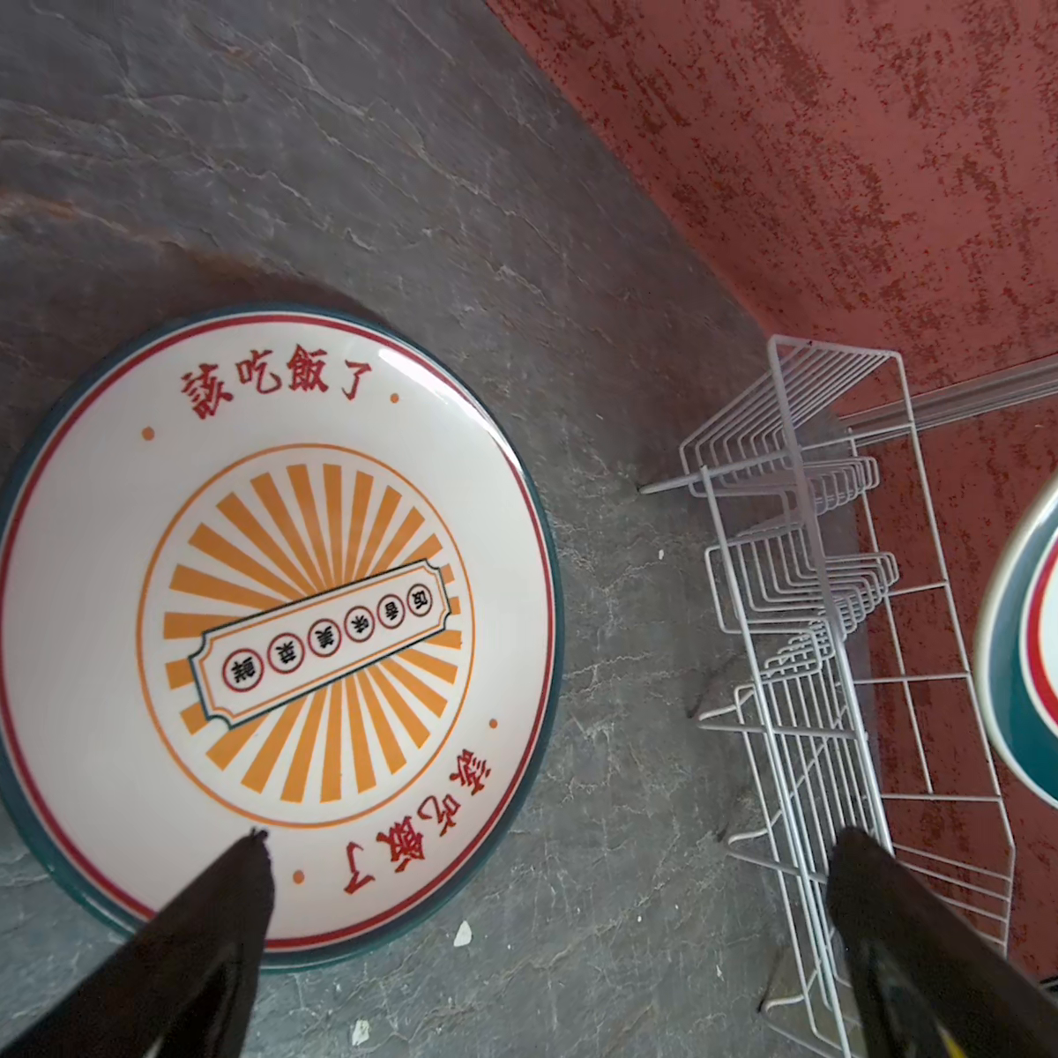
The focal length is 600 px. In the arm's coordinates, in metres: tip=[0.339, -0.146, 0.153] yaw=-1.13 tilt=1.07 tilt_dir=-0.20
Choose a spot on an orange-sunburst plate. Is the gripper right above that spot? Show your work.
Orange-sunburst plate: pixel (269, 631)
Spot straight below the gripper: (214, 807)
Gap right in the picture ~ 0.010 m
Gap up in the picture ~ 0.051 m
Picture right, in the arm's axes = (cos(yaw), sin(yaw)) = (cos(-1.13), sin(-1.13)) = (0.427, -0.904)
Picture up, in the arm's axes = (-sin(yaw), cos(yaw)) = (0.904, 0.427)
Move = gap right * picture right + gap up * picture up = 0.010 * (0.427, -0.904) + 0.051 * (0.904, 0.427) = (0.050, 0.013) m
New position = tip + move = (0.339, -0.146) + (0.050, 0.013) = (0.389, -0.133) m
Length of the move = sqrt(0.050**2 + 0.013**2) = 0.052 m
Lined up (within 0.02 m)? 0.052 >= 0.02, so no
